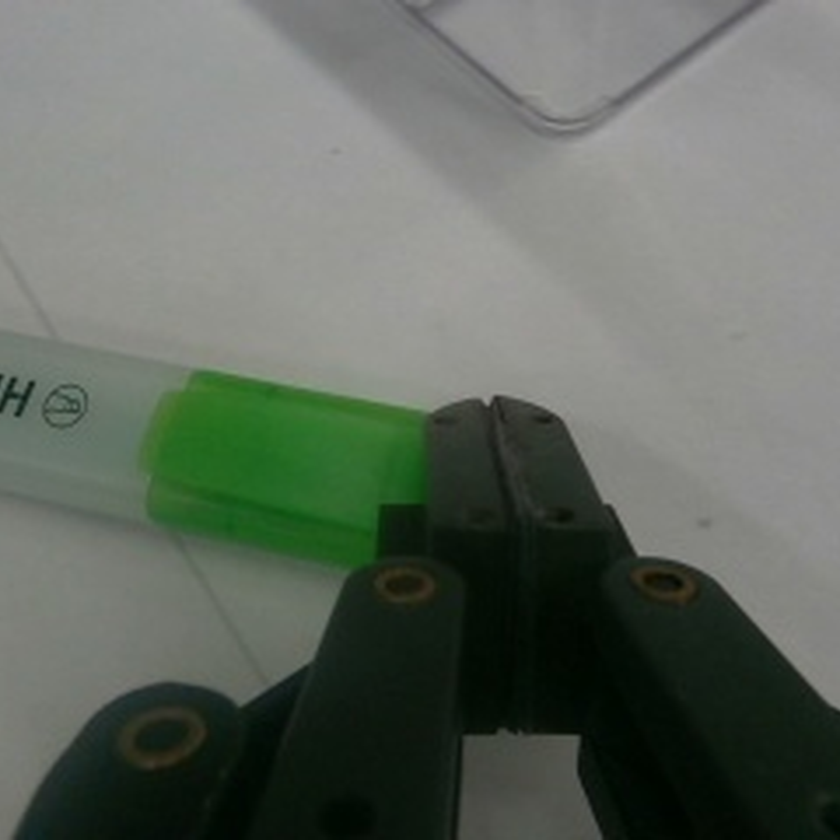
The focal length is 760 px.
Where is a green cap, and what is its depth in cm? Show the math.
Pixel: (278, 463)
Endpoints: (268, 546), (299, 388)
Size in pixels = √((299 - 268)² + (546 - 388)²) = 161 px
True size ≈ 2.3 cm
Distance from the camera = focal length · true size / size in pixels = 760 · 2.3 / 161 = 10.9 cm
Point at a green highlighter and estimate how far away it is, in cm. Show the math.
Pixel: (225, 456)
Endpoints: (60, 501), (90, 350)
Size in pixels = √((90 - 60)² + (501 - 350)²) = 154 px
True size ≈ 2.3 cm
Distance from the camera = focal length · true size / size in pixels = 760 · 2.3 / 154 = 11.4 cm
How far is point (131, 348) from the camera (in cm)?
13.0
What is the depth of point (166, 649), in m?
0.11
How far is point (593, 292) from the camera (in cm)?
12.2
